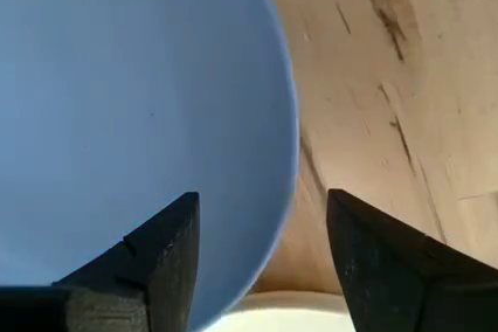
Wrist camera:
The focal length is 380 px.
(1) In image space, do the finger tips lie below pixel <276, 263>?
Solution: No.
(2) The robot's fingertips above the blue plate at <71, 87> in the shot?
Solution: No.
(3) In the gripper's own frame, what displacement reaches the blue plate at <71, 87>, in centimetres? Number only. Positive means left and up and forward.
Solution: (+7.7, +2.1, +6.3)
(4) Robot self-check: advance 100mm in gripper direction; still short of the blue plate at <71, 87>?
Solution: No.
